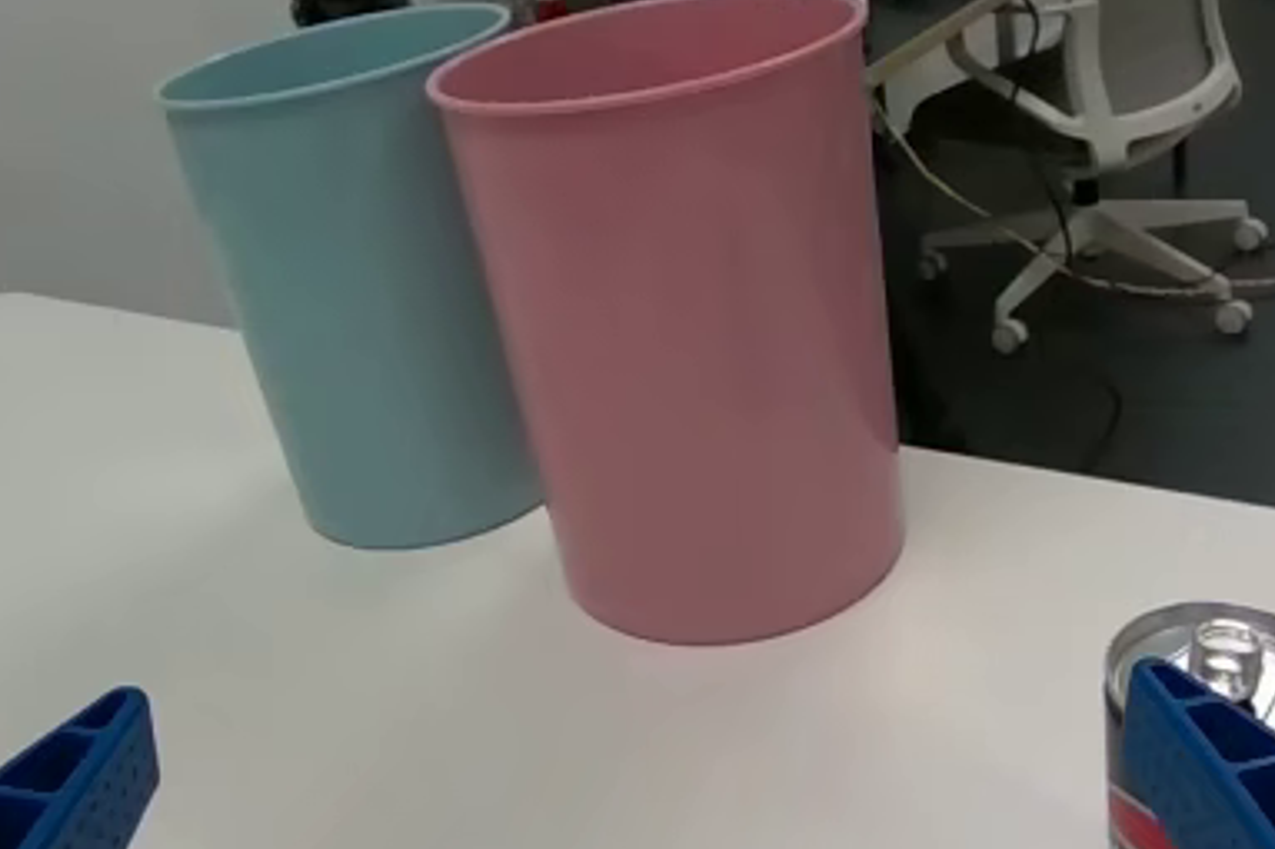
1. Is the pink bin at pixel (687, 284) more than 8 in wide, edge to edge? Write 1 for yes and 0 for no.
0
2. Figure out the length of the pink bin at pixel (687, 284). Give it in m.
0.266
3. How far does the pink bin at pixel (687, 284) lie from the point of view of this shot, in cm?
44.2
